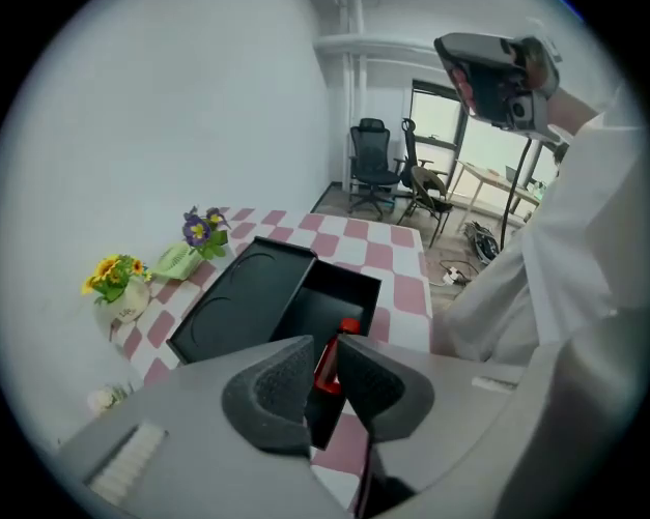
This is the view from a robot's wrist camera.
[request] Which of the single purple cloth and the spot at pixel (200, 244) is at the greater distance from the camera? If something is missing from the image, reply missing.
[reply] missing
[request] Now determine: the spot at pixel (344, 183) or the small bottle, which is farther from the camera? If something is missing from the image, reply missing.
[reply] The spot at pixel (344, 183).
